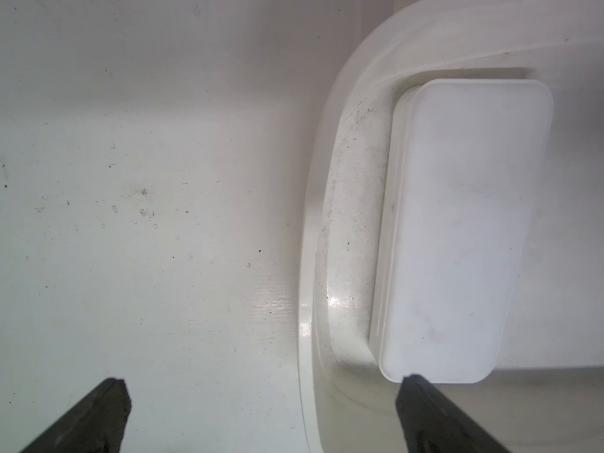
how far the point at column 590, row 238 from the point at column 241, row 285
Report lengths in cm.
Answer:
About 26.8 centimeters.
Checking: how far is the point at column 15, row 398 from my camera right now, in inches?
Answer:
The depth is 9.4 inches.
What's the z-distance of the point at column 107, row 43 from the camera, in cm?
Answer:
Roughly 18.2 centimeters.
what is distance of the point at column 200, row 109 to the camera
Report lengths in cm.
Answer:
It's about 19.7 centimeters away.
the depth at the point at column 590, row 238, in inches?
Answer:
About 9.6 inches from the camera.
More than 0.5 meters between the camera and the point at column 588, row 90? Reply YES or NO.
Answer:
NO
